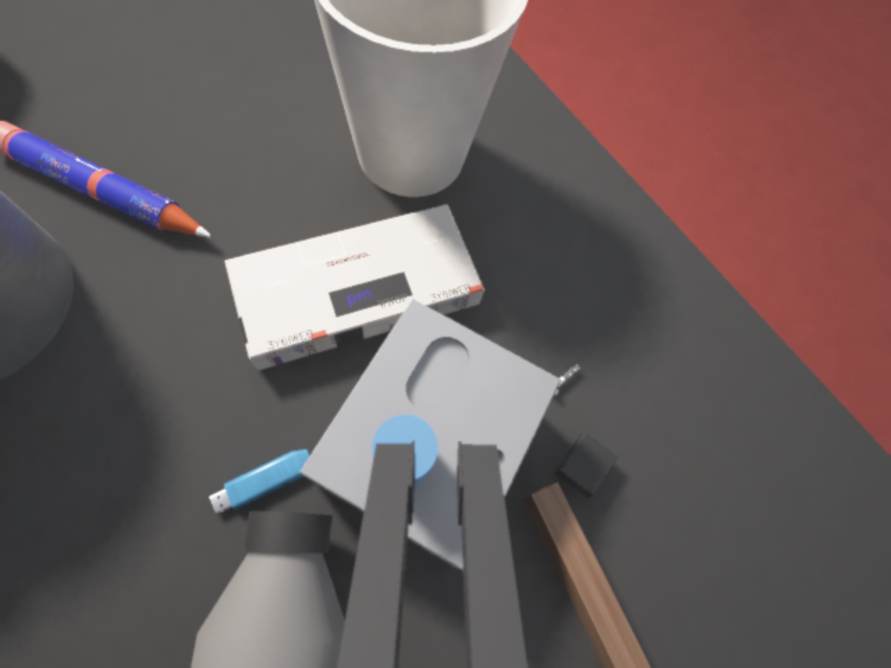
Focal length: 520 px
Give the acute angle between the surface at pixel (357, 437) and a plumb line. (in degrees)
90 deg
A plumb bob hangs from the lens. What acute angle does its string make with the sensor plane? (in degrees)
68 deg
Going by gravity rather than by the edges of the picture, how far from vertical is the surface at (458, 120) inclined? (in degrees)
7 deg
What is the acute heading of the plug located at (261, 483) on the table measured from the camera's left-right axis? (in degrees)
28 deg
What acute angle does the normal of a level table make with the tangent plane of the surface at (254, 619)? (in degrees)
63 deg
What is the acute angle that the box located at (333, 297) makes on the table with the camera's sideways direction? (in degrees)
20 deg
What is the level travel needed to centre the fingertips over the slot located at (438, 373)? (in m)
0.042m
